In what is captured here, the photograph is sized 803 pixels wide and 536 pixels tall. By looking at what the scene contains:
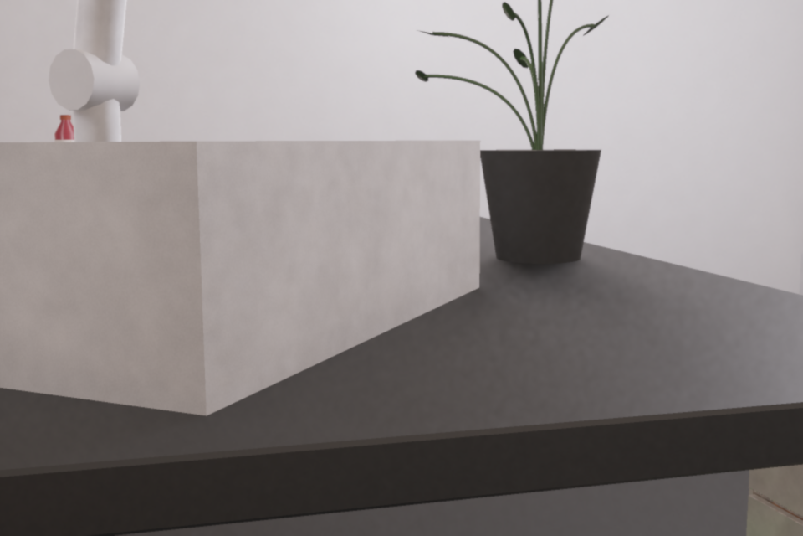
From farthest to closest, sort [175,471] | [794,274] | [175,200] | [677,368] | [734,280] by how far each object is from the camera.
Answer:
[794,274]
[734,280]
[677,368]
[175,200]
[175,471]

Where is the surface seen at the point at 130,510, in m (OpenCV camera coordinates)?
(-0.104, 0.093, 0.346)

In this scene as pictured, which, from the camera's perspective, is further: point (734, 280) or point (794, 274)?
point (794, 274)

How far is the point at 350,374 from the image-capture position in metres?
0.468

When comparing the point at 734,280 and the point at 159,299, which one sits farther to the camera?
the point at 734,280

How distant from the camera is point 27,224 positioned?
42.6 cm

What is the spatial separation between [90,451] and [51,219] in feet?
0.403

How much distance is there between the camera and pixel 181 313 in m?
0.397

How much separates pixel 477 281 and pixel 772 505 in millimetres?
877

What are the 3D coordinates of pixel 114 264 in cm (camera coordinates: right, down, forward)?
(-13.0, -0.2, 40.9)

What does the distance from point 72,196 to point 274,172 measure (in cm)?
9.4

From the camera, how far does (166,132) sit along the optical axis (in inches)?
142.32

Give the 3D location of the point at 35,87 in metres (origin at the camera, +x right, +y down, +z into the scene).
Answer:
(-1.397, -0.688, 3.449)

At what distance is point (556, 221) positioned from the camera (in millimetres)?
874

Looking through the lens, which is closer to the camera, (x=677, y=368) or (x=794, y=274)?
(x=677, y=368)

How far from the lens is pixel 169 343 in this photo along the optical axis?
402 millimetres

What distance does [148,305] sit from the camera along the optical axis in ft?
1.326

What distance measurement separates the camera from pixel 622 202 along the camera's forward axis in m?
4.274

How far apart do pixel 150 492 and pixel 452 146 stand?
391 millimetres

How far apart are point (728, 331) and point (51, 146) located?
409 millimetres

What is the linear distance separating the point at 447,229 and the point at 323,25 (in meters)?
3.248

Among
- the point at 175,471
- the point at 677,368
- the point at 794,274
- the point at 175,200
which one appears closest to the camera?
the point at 175,471

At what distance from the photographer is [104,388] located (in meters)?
0.420
